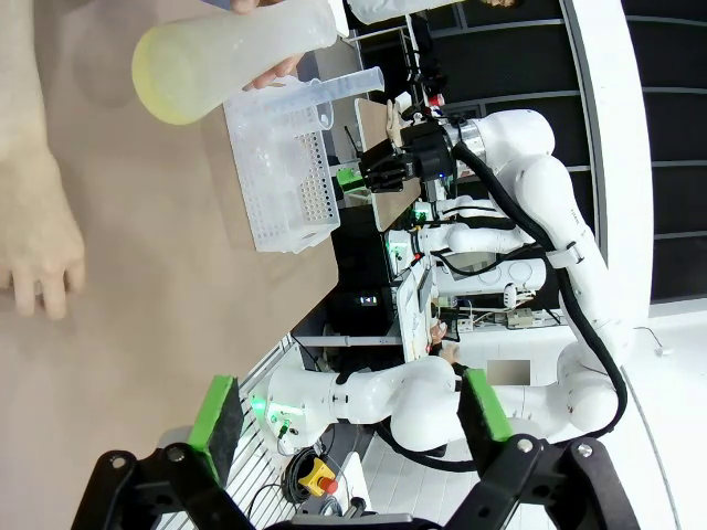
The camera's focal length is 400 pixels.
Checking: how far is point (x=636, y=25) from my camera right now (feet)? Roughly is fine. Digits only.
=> 10
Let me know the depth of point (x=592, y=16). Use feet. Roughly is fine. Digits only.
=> 11
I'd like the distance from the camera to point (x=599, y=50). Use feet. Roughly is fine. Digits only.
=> 11
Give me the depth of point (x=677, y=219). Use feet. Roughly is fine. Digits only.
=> 12
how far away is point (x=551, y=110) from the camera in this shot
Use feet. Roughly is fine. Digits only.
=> 13
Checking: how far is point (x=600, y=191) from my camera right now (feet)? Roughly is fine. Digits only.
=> 13
